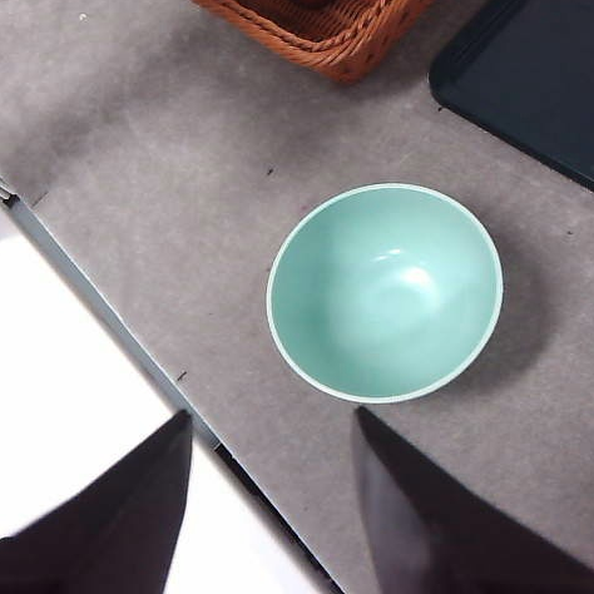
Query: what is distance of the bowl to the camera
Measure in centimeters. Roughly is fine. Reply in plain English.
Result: 34 cm.
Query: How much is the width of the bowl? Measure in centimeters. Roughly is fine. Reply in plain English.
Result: It's about 13 cm across.
